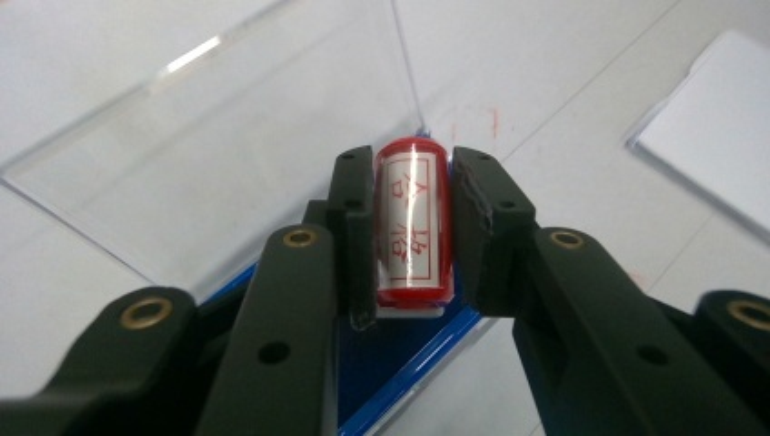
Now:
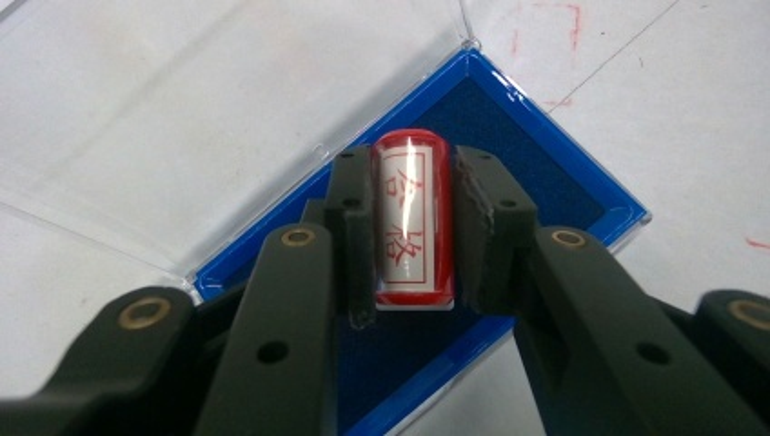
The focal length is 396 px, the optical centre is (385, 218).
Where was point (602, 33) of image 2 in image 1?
[512, 128]
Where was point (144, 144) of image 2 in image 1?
[149, 199]
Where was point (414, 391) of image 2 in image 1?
[389, 393]
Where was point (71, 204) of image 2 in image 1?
[73, 250]
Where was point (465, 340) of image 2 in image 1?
[427, 349]
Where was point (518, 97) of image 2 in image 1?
hidden
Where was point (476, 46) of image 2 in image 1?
[427, 132]
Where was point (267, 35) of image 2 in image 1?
[262, 117]
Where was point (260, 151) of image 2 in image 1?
[255, 206]
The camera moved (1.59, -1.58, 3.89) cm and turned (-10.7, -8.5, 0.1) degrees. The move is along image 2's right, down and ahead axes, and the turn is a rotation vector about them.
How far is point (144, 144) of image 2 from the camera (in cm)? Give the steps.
In image 1: (149, 199)
Lens distortion: small
Corrected for the turn = (149, 199) rotated by (10.7, 8.5, -0.1) degrees = (218, 128)
Shift in x = 218 - 144 = 74 px
Pixels from centre = 218 - 385 = -167 px
Depth = (focal length * move right - pixels from centre * move ahead) / shift = (396 * 1.59 - (-167) * 3.89) / 74 = (629.64 - (-649.63)) / 74 = 1279.27 / 74 = 17.3 cm
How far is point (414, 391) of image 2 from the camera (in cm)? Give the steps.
In image 1: (389, 393)
Lens distortion: small
Corrected for the turn = (389, 393) rotated by (10.7, 8.5, -0.1) degrees = (447, 312)
Shift in y = 312 - 391 = -79 px
Pixels from centre = 312 - 218 = 94 px
Depth = (focal length * move down - pixels from centre * move ahead) / shift = (396 * (-1.58) - 94 * 3.89) / (-79) = (-625.68 - 365.66) / (-79) = -991.34 / (-79) = 12.5 cm
